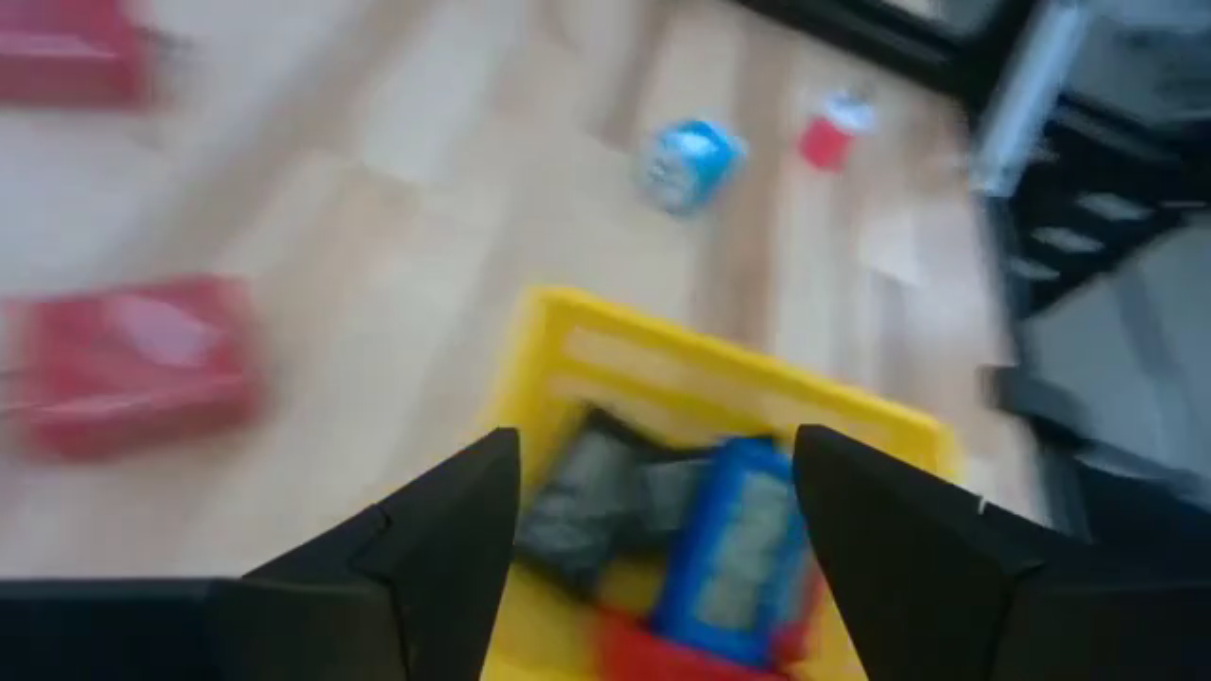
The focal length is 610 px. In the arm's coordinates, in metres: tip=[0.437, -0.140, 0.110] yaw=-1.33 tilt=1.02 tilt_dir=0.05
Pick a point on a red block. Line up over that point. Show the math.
Red block: at (137, 377)
Going straight down, the gripper lands at: (539, 606)
Offset right in the picture: about -0.128 m
Offset up in the picture: about 0.049 m
Picture right, in the arm's axes = (cos(yaw), sin(yaw)) = (cos(-1.33), sin(-1.33)) = (0.238, -0.971)
Picture up, in the arm's axes = (-sin(yaw), cos(yaw)) = (0.971, 0.238)
Move = offset right * picture right + offset up * picture up = -0.128 * (0.238, -0.971) + 0.049 * (0.971, 0.238) = (0.017, 0.136) m
Goal = tip + move = (0.437, -0.140) + (0.017, 0.136) = (0.454, -0.004) m
Distance to move = sqrt(0.017^2 + 0.136^2) = 0.137 m
Lined up to begin with (within 0.02 m)? 0.137 >= 0.02, so no
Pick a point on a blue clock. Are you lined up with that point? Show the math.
Blue clock: at (738, 560)
Going straight down, the gripper lands at: (539, 606)
Offset right in the picture: about 0.053 m
Offset up in the picture: about 0.009 m
Picture right, in the arm's axes = (cos(yaw), sin(yaw)) = (cos(-1.33), sin(-1.33)) = (0.238, -0.971)
Picture up, in the arm's axes = (-sin(yaw), cos(yaw)) = (0.971, 0.238)
Move = offset right * picture right + offset up * picture up = 0.053 * (0.238, -0.971) + 0.009 * (0.971, 0.238) = (0.021, -0.049) m
Goal = tip + move = (0.437, -0.140) + (0.021, -0.049) = (0.458, -0.189) m
Distance to move = sqrt(0.021^2 + (-0.049)^2) = 0.053 m
Lined up (within 0.02 m)? 0.053 >= 0.02, so no
